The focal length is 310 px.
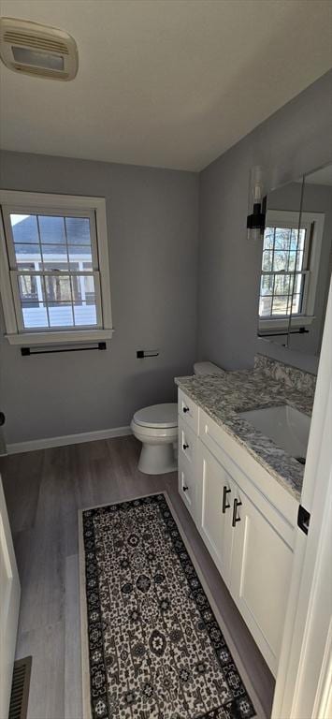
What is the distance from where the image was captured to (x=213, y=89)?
1.48 metres

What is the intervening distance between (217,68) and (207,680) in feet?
8.11

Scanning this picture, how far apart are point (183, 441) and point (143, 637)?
0.91 metres

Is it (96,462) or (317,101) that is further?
(96,462)

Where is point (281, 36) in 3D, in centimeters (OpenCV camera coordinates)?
(43, -121, 116)

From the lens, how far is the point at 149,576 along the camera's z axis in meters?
1.58

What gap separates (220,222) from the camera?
236 cm

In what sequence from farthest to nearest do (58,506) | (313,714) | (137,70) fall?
(58,506) > (137,70) > (313,714)

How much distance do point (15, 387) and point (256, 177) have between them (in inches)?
90.8

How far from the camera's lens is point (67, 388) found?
2746 millimetres

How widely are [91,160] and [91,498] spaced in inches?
98.1

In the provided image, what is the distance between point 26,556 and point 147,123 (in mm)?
2546

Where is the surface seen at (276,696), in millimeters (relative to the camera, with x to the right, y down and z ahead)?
(328, 1000, 926)

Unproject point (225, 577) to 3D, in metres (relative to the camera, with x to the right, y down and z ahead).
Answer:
(0.27, 0.99, 1.42)

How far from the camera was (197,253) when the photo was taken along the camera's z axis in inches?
110

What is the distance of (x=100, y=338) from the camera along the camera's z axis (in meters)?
2.68

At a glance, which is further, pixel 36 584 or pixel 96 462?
pixel 96 462

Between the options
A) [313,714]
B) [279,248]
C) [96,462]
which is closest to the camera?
[313,714]

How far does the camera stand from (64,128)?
1.87 metres

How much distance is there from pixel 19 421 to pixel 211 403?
1.91m

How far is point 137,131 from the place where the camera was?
191cm

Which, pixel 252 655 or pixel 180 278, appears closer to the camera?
pixel 252 655

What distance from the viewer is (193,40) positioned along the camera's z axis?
120cm
